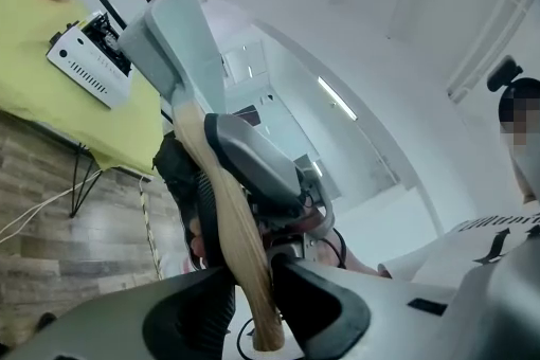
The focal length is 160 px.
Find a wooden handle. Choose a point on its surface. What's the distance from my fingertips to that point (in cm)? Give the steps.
Where the fingertips would meet: pixel (266, 254), depth ≈ 11.0 cm
Wooden handle: pixel (232, 218), depth ≈ 8.7 cm
Forward = object depth − fingertip depth = 8.7 − 11.0 = -2.3 cm
Right of the fingertips ≈ -2.1 cm
Down from the fingertips ≈ -3.2 cm
Total distance = √(forward² + right² + down²) = √((-2.3)² + (-2.1)² + (-3.2)²) = 4.5 cm
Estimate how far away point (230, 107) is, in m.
4.185
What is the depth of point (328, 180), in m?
3.234
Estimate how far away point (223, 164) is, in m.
0.092
